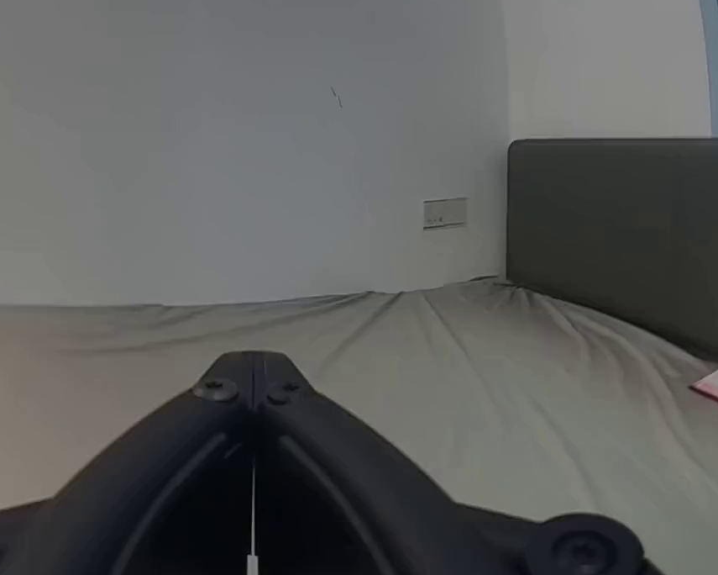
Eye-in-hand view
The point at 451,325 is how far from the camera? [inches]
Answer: Close to 53.4 inches.
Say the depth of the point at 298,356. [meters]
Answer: I'd estimate 1.165 meters.
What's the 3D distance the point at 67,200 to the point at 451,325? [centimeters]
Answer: About 117.6 centimeters.
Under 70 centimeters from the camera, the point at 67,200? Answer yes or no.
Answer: No.
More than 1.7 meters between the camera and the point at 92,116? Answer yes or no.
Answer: No.
